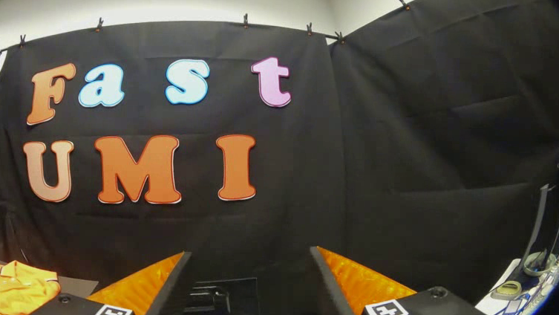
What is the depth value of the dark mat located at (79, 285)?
I'd estimate 34.7 cm.

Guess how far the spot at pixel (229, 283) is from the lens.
51.5 cm, roughly.

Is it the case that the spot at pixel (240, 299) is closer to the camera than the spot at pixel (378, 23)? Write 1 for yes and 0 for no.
1

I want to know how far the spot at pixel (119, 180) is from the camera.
It's 81.1 cm away.

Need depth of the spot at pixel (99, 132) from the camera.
79.3 cm or so.

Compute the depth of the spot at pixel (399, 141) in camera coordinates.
100.4 cm, roughly.

